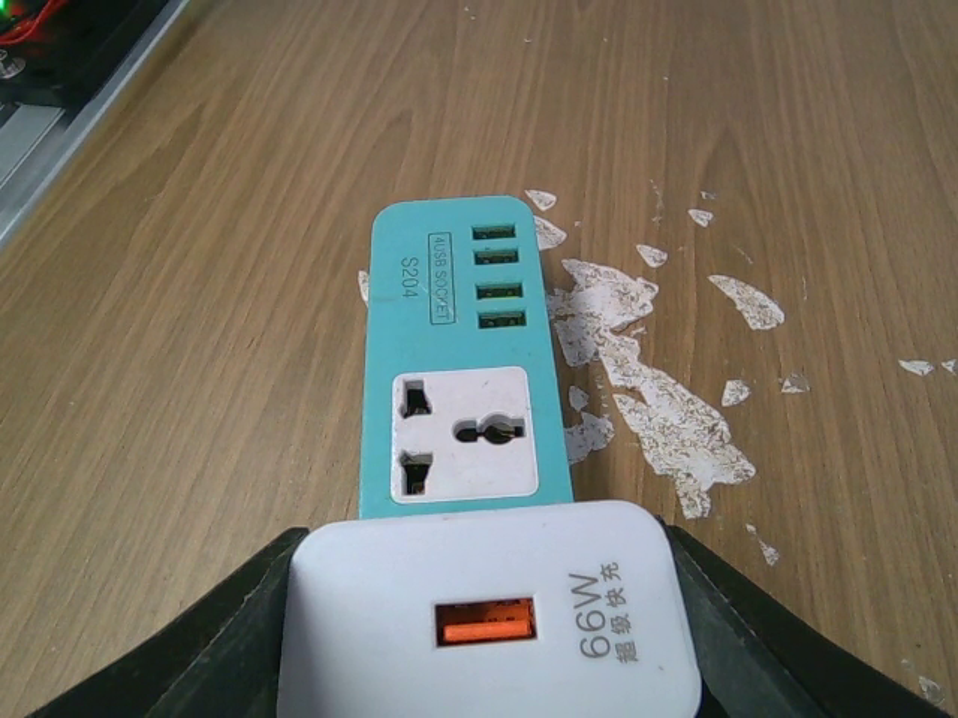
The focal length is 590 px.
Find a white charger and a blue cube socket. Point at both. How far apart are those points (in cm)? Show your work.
White charger: pixel (530, 612), depth ≈ 7.5 cm
Blue cube socket: pixel (464, 434), depth ≈ 14.4 cm
Gap in the image plane ≈ 1.8 cm
Depth gap = 14.4 − 7.5 = 6.9 cm
Straight-line distance = √(gap in the image plane² + depth gap²) = √(1.8² + 6.9²) = 7.1 cm
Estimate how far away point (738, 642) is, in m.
0.060
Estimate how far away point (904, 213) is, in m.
0.211
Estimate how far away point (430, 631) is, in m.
0.073
